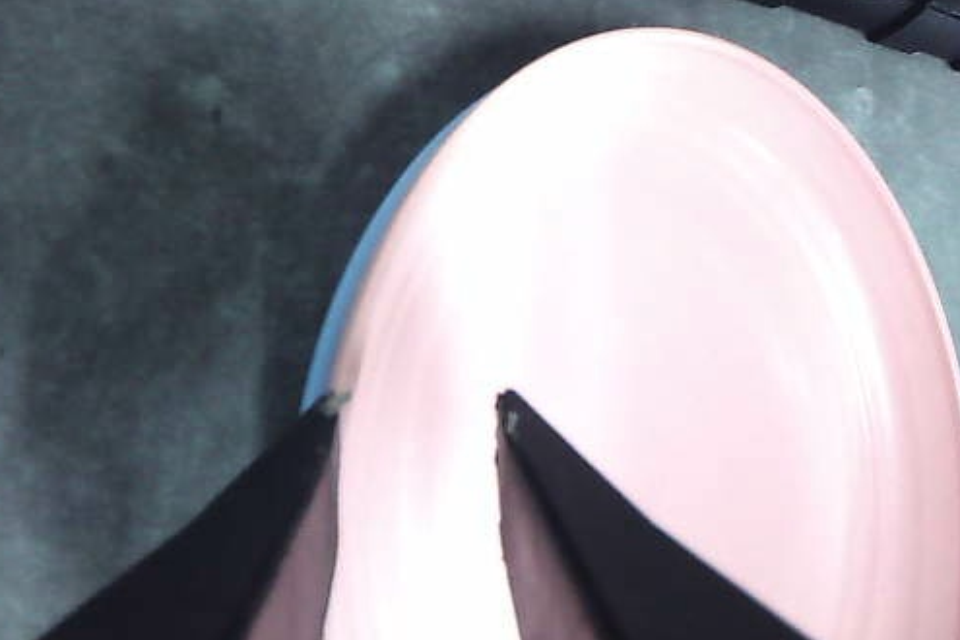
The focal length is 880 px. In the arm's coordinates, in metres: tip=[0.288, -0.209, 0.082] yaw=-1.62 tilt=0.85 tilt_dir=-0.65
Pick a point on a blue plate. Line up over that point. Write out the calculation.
Blue plate: pixel (342, 307)
Going straight down, the gripper lands at: (263, 441)
Gap right in the image ≈ -0.004 m
Gap up in the image ≈ 0.019 m
Image right, in the arm's axes = (cos(yaw), sin(yaw)) = (cos(-1.62), sin(-1.62)) = (-0.049, -0.999)
Image up, in the arm's axes = (-sin(yaw), cos(yaw)) = (0.999, -0.049)
Move = gap right · image right + gap up · image up = -0.004 · (-0.049, -0.999) + 0.019 · (0.999, -0.049) = (0.019, 0.003) m
New position = tip + move = (0.288, -0.209) + (0.019, 0.003) = (0.307, -0.206) m
Distance to move = √(0.019² + 0.003²) = 0.019 m
Already lined up (within 0.02 m)? 0.019 < 0.02, so yes
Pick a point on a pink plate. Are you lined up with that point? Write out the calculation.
Pink plate: pixel (660, 326)
Going straight down, the gripper lands at: (263, 441)
Gap right in the image ≈ 0.099 m
Gap up in the image ≈ 0.030 m
Image right, in the arm's axes = (cos(yaw), sin(yaw)) = (cos(-1.62), sin(-1.62)) = (-0.049, -0.999)
Image up, in the arm's axes = (-sin(yaw), cos(yaw)) = (0.999, -0.049)
Move = gap right · image right + gap up · image up = 0.099 · (-0.049, -0.999) + 0.030 · (0.999, -0.049) = (0.025, -0.100) m
New position = tip + move = (0.288, -0.209) + (0.025, -0.100) = (0.313, -0.309) m
Distance to move = √(0.025² + (-0.100)²) = 0.103 m
Lined up (within 0.02 m)? 0.103 ≥ 0.02, so no
